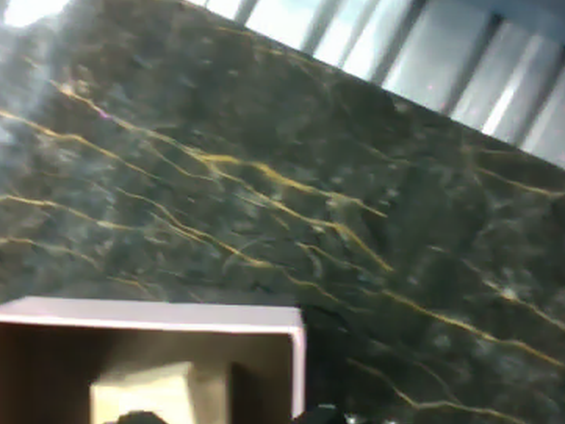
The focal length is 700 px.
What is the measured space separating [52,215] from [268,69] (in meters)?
0.140

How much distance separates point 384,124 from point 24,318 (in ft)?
0.673

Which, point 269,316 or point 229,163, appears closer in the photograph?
point 269,316

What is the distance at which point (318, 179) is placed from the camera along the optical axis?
1.239 ft

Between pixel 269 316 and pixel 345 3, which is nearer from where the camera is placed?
pixel 269 316

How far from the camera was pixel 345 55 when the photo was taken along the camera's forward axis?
380 mm

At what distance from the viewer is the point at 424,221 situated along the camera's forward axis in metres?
0.378

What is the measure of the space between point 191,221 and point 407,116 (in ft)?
0.418

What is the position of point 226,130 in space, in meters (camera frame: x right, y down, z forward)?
(-0.030, -0.044, 0.378)

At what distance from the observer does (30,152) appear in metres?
0.376

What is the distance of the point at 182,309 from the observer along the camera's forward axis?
14.05 inches

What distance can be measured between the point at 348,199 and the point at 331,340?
0.247ft

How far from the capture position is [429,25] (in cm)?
38.1

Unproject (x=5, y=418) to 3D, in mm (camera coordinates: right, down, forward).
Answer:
(-136, 101, 339)

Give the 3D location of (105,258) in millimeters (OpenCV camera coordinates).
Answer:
(-95, 25, 376)

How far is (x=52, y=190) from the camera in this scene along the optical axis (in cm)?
37.6

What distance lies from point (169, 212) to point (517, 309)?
0.190 meters

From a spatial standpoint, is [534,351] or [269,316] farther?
[534,351]

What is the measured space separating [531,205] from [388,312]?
92mm

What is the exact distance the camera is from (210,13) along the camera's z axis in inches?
14.92

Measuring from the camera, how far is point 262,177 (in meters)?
0.377
